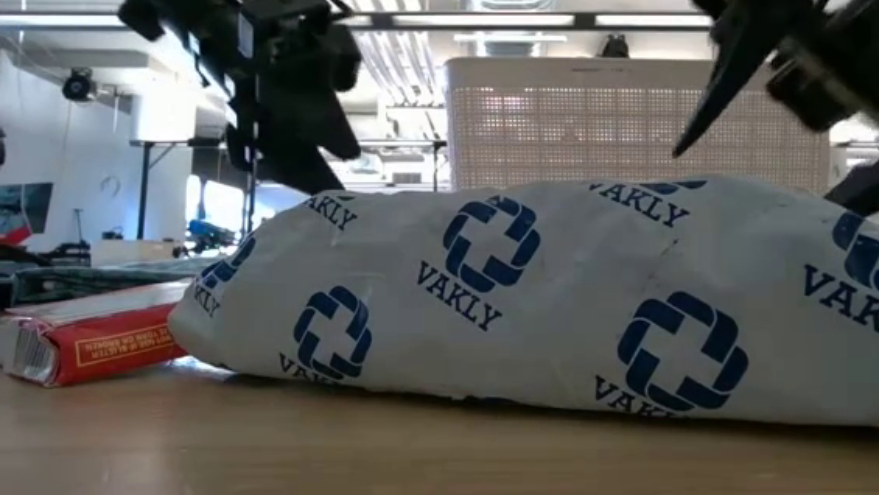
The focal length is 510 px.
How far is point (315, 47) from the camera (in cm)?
33.2
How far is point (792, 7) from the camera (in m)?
0.237
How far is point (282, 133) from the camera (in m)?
0.402
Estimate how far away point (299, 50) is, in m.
0.325
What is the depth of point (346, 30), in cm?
40.3
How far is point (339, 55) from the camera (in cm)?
40.4
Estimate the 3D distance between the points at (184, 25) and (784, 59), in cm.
40.5
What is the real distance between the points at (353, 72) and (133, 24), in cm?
16.2
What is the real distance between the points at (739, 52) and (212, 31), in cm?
33.8
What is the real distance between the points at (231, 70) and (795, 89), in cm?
36.7
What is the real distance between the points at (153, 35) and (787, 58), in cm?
46.1
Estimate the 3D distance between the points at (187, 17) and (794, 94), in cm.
41.3
